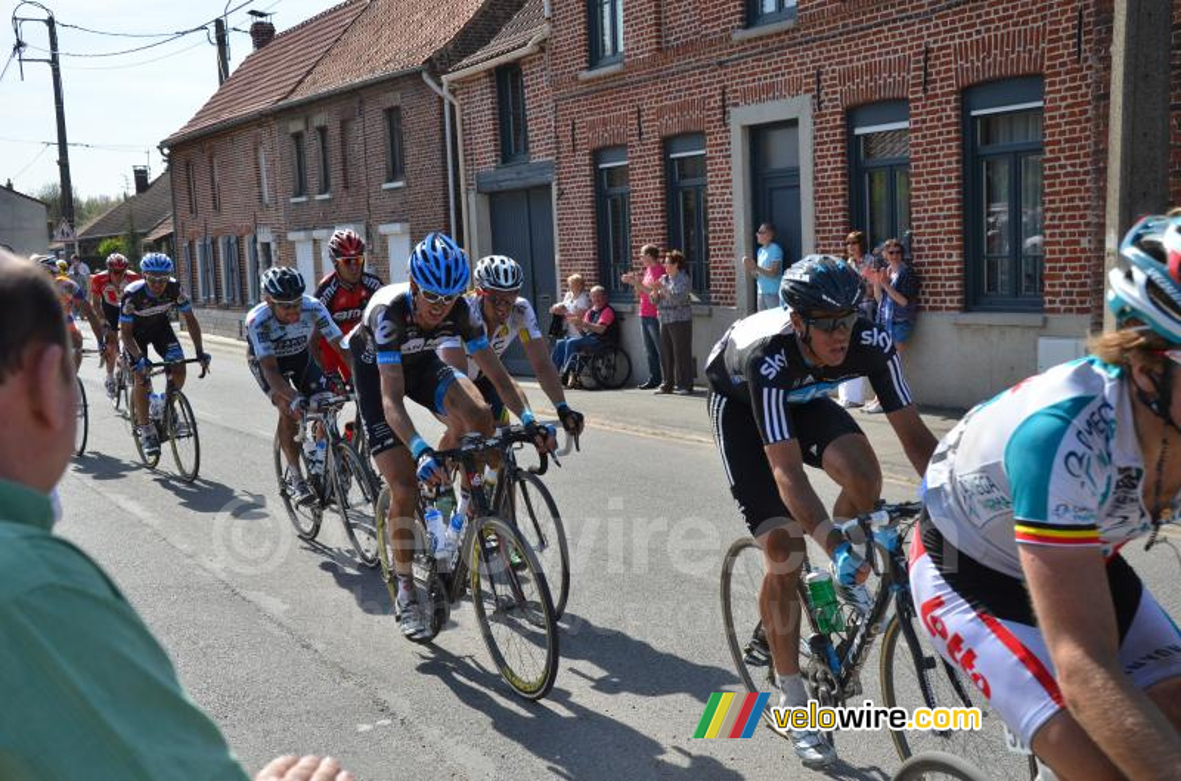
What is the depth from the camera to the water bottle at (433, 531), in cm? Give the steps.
Opposite edges: (430, 506), (440, 556)
True size across the line of sight ≈ 25.6 cm
Size in pixels = √((440 - 430)² + (556 - 506)²) = 51 px
Focal length ≈ 1210 px
Distance = focal length · true size / size in pixels = 1210 · 25.6 / 51 = 607.4 cm
